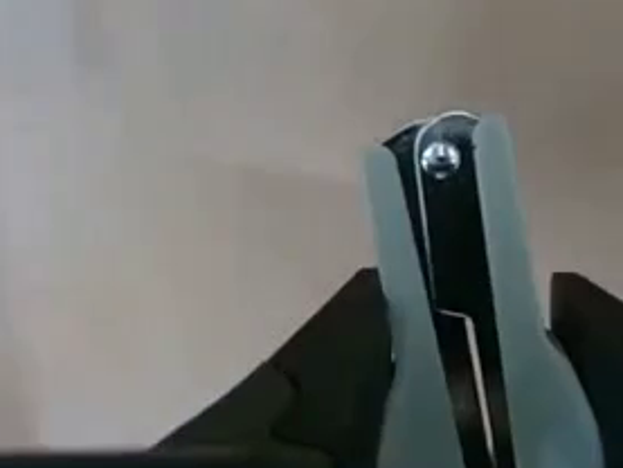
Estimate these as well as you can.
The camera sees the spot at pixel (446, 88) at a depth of 12 cm.
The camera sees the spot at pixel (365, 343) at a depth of 8 cm.
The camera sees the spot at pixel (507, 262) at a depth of 9 cm.
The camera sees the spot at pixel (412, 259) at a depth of 9 cm.
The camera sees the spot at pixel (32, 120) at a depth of 15 cm.
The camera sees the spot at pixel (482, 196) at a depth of 9 cm.
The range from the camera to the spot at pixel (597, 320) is 8 cm.
